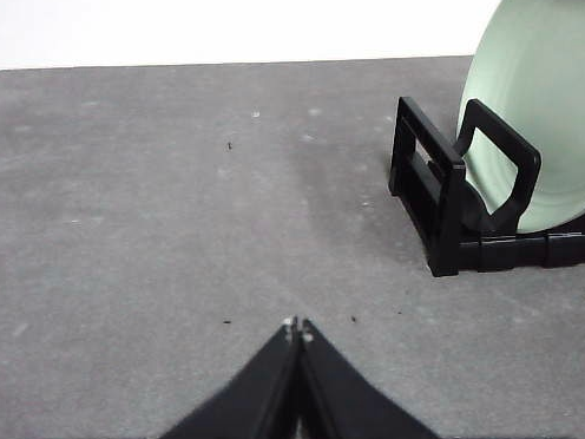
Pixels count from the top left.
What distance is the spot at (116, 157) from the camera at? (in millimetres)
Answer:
Approx. 493 millimetres
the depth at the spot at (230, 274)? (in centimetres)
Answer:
Approx. 34.3 centimetres
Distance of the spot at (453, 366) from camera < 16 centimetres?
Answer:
No
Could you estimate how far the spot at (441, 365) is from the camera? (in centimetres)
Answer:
Approx. 27.6 centimetres
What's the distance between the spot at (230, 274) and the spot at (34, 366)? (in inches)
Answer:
Approx. 4.8 inches
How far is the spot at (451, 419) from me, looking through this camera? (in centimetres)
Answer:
Approx. 24.9 centimetres
